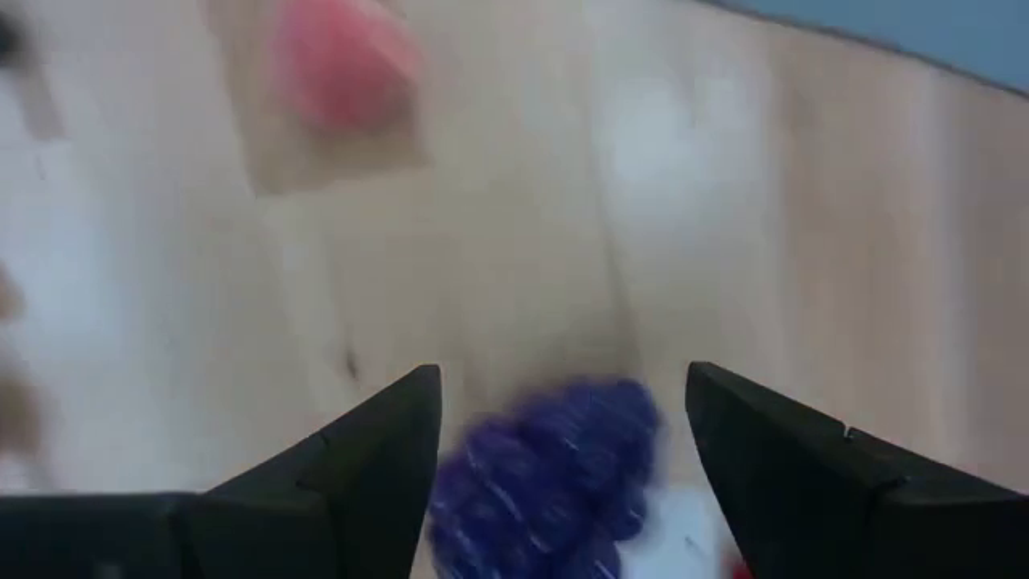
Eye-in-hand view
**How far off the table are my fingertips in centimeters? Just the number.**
3.7

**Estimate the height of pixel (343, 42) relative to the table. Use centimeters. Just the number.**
2.3

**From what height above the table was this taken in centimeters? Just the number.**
14.3

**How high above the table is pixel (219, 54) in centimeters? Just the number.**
0.0

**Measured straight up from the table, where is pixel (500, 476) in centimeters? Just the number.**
2.5

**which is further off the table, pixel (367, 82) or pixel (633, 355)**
pixel (367, 82)

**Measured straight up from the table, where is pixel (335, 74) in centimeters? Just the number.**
2.4

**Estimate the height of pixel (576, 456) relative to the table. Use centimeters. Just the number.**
2.2

